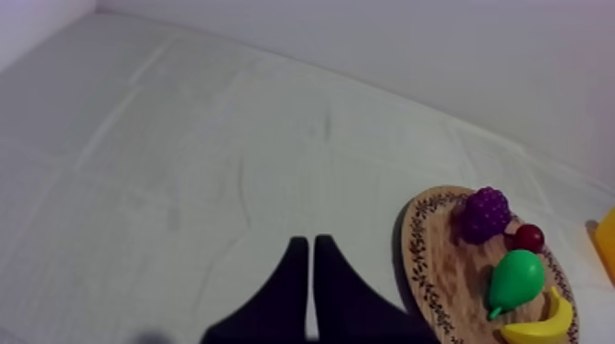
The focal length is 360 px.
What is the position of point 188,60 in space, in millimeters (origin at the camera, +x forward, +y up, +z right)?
(549, 191, -198)

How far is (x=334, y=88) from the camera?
620 millimetres

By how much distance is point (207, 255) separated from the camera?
31.2 cm

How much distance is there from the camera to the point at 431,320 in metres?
0.303

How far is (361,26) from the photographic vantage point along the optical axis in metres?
0.617

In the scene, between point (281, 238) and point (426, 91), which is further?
point (426, 91)

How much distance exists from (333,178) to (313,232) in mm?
92

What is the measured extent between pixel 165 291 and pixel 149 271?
0.025 meters

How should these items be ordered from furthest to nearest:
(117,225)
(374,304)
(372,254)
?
(372,254) > (117,225) > (374,304)

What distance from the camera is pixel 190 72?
0.522 m

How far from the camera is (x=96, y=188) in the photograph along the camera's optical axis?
32.5 centimetres

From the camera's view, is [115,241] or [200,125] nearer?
[115,241]

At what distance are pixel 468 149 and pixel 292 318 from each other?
626 millimetres

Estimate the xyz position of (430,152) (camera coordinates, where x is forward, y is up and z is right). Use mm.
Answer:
(557, 37, 202)

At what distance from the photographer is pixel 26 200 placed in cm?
28.5

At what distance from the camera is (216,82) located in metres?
0.523

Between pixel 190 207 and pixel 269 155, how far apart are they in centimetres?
12.8

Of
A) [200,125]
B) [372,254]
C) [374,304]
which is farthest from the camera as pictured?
[200,125]

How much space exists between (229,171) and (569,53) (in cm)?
70.8

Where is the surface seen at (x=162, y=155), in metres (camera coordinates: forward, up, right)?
(0.385, 0.023, -0.167)

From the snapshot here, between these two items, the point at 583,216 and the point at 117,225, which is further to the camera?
the point at 583,216

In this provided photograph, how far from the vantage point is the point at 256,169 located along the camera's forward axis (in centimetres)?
41.1

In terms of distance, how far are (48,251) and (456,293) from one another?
0.415 metres
